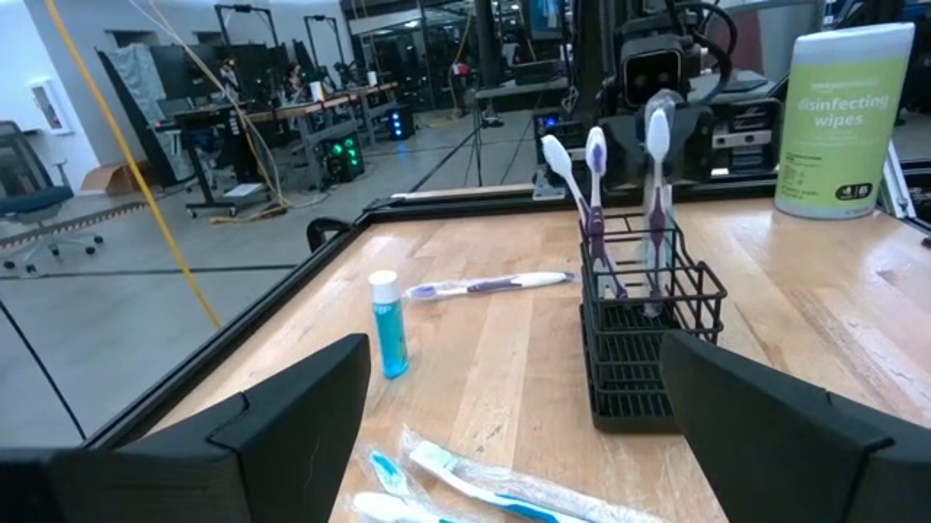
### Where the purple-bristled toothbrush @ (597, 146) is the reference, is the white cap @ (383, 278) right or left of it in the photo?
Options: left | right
left

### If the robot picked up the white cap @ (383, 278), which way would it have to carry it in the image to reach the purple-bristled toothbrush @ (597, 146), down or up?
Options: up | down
up

